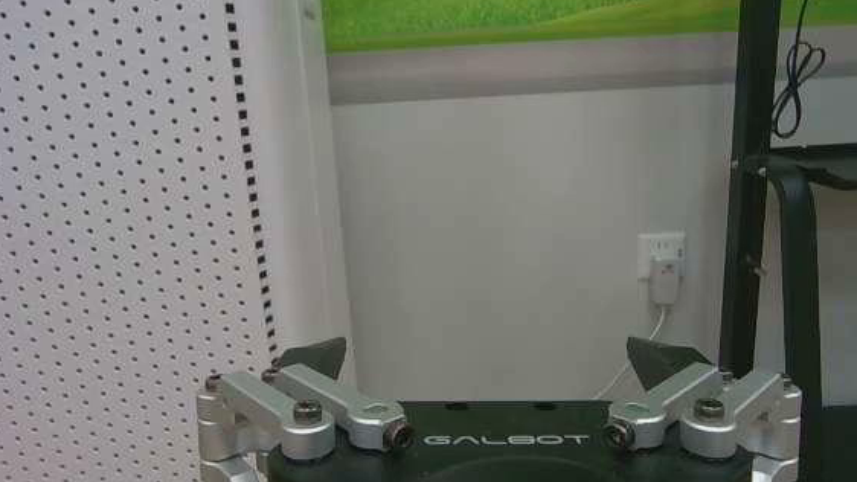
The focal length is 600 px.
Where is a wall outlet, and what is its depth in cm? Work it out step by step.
Pixel: (665, 244)
Opposite edges: (638, 256), (683, 256)
Span in the image = 683 − 638 = 45 px
Physical span ≈ 8.0 cm
Depth = focal length × physical span / span in the image = 600 × 8.0 / 45 = 106.7 cm
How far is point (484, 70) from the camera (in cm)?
98.8
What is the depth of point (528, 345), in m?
1.12
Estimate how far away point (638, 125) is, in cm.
101.7
